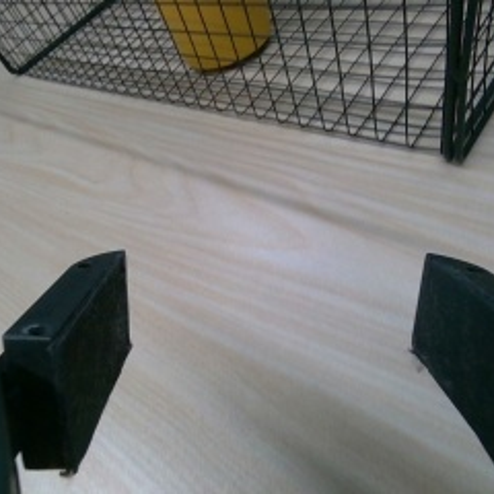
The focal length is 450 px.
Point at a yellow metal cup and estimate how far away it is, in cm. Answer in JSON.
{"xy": [221, 36], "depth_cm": 25.2}
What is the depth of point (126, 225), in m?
0.214
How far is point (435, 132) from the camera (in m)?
0.187
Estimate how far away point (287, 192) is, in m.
0.193
